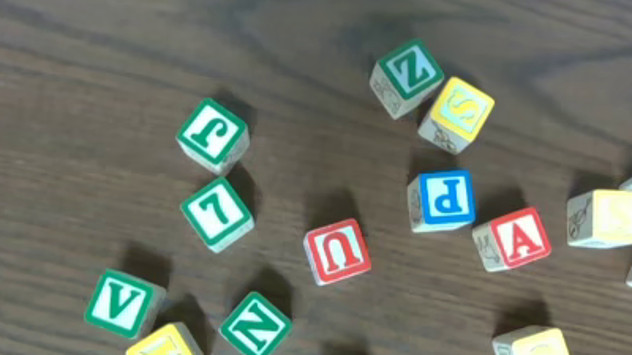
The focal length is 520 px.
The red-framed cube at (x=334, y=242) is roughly 3.2 cm across.
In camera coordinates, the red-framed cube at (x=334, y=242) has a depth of 28.6 cm.
